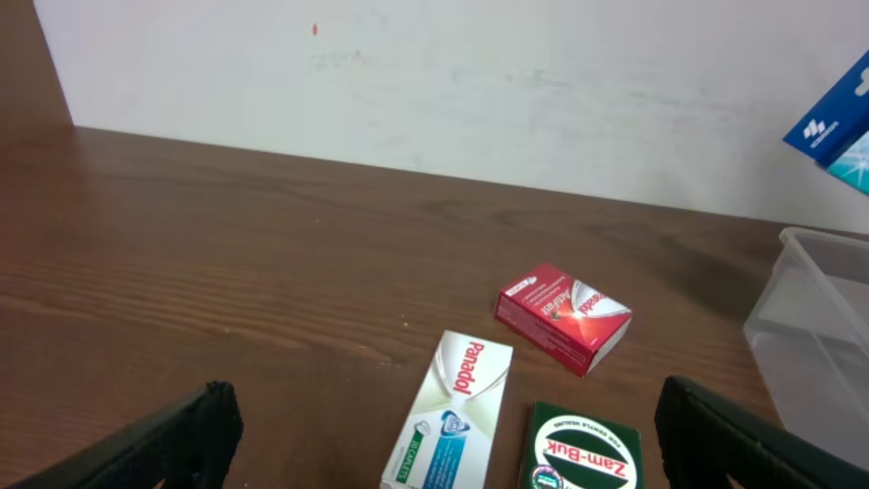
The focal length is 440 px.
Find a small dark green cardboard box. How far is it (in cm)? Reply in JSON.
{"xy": [584, 455], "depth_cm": 24.5}
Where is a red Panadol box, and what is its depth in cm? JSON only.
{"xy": [550, 306], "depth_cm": 34.6}
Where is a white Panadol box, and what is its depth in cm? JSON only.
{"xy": [439, 461], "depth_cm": 23.1}
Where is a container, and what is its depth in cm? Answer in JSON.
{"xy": [807, 328], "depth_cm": 30.0}
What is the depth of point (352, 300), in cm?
37.3
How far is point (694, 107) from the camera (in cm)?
53.7
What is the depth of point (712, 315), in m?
0.41
